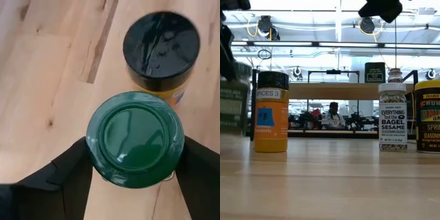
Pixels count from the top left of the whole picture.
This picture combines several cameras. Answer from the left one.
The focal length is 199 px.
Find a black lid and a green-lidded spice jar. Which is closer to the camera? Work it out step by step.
Black lid: pixel (161, 45), depth ≈ 11.3 cm
Green-lidded spice jar: pixel (134, 135), depth ≈ 8.8 cm
Compare the depths: 8.8 < 11.3
Answer: green-lidded spice jar
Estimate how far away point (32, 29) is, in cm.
27.8
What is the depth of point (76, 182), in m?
0.072
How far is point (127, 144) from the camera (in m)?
0.087
